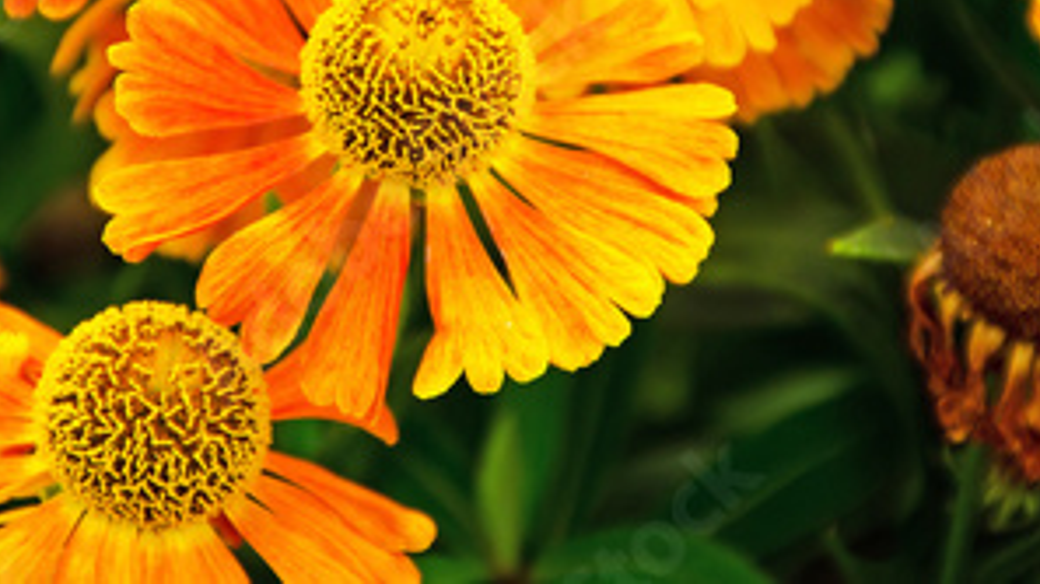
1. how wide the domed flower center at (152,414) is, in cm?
1.8 centimetres
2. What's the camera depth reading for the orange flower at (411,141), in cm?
30.8 centimetres
